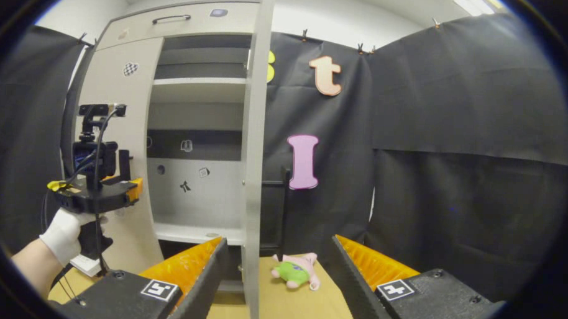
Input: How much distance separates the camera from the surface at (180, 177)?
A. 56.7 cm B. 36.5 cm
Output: A
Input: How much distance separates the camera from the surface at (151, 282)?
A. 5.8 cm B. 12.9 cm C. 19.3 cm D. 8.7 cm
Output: A
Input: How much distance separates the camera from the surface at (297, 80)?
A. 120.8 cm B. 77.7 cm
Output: B
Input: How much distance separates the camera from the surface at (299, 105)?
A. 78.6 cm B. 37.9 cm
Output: A
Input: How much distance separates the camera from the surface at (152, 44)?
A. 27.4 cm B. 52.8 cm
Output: A
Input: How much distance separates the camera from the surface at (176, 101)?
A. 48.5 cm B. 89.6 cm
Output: A
